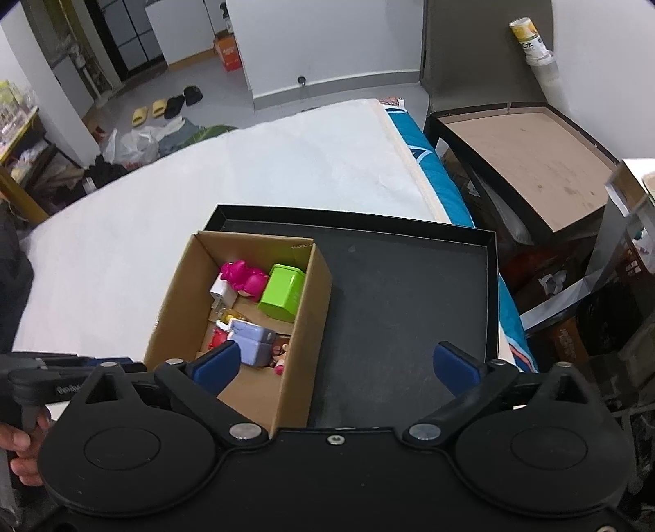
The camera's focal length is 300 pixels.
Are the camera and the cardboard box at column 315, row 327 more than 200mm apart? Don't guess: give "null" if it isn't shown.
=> yep
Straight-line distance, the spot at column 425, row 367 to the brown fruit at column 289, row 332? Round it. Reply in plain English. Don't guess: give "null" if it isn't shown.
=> null
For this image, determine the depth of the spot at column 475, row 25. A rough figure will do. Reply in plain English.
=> The spot at column 475, row 25 sits 492mm from the camera.
